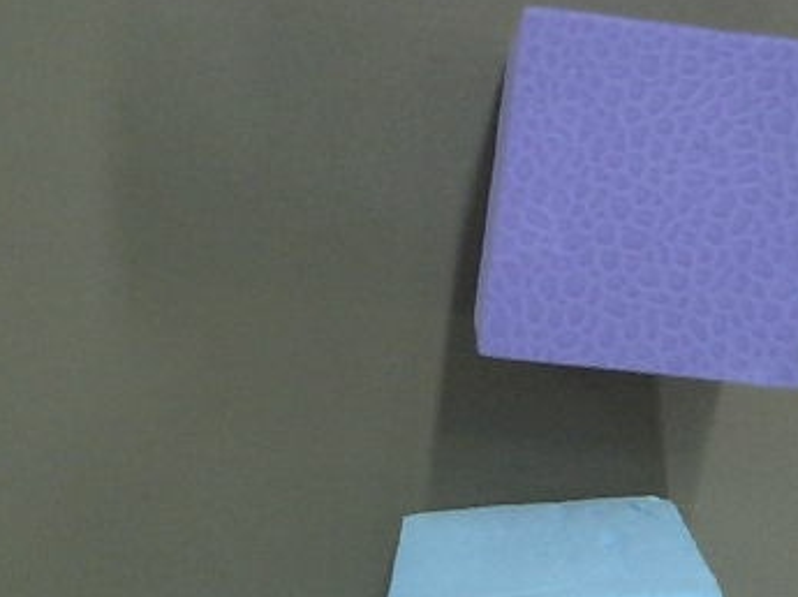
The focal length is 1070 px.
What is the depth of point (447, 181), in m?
0.24
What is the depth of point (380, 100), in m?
0.24
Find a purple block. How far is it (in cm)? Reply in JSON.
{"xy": [674, 158], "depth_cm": 18.4}
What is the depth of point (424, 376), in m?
0.24
